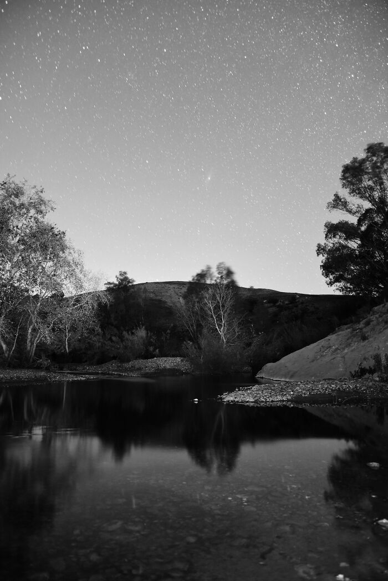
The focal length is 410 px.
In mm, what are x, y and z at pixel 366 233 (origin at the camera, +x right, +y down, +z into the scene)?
(12455, -4098, 29469)

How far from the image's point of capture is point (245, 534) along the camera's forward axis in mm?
3750

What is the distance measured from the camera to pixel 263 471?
5.94m

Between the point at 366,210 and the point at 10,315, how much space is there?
2700cm

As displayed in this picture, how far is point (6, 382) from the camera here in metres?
22.6

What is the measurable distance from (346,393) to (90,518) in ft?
42.4

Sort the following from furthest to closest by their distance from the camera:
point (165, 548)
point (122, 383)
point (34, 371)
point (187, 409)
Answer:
point (34, 371) → point (122, 383) → point (187, 409) → point (165, 548)

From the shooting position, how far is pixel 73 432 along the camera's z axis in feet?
30.6

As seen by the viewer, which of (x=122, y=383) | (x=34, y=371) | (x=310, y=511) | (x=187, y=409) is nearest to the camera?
(x=310, y=511)

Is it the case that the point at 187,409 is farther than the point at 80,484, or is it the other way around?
the point at 187,409

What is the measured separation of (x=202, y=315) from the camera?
60219 mm

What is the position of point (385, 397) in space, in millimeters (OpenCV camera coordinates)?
(6585, 3688, 14047)

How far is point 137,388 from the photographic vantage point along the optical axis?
21.4 metres

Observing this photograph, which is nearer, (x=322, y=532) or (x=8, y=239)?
(x=322, y=532)

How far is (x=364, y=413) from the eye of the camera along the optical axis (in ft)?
36.5

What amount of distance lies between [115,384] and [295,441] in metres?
17.2

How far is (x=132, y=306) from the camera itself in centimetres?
7600

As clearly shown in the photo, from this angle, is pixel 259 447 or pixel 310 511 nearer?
pixel 310 511

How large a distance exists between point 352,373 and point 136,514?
693 inches

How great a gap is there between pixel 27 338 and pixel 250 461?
96.9 ft

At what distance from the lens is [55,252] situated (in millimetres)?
29641

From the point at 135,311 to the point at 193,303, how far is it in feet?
48.3

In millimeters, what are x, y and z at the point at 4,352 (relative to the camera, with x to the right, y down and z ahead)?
(-13763, 4494, 29703)
